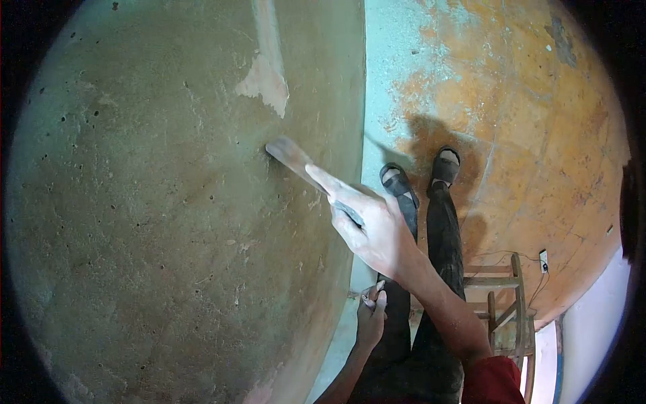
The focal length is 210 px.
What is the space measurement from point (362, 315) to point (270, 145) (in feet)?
1.229

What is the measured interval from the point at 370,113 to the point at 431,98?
263 mm

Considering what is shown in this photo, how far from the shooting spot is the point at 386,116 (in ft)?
2.436

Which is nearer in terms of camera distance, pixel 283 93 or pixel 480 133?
pixel 283 93

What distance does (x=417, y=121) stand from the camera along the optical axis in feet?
2.330

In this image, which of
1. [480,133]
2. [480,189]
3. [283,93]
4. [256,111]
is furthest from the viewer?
[480,189]

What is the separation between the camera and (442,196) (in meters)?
0.707

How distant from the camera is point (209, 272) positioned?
15.7 cm

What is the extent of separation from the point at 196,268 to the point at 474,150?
96.6 centimetres

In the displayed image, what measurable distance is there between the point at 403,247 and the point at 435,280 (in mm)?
71

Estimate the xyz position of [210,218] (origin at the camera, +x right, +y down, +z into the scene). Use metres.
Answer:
(-0.090, 0.005, 0.152)

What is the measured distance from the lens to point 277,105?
20.7cm

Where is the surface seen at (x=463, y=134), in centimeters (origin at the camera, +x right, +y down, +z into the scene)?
(58.1, -31.9, 65.4)

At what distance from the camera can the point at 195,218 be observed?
135mm

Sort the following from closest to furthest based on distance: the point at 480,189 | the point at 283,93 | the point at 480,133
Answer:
1. the point at 283,93
2. the point at 480,133
3. the point at 480,189

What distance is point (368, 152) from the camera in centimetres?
87.9

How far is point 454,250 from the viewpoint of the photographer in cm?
53.1

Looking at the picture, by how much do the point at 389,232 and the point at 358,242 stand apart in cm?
3.6

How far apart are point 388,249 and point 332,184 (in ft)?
0.303

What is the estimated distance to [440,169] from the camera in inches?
30.63

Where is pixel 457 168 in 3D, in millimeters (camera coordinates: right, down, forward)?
(585, -189, 734)

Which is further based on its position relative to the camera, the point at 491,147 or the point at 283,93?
the point at 491,147

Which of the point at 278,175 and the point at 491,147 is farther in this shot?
the point at 491,147
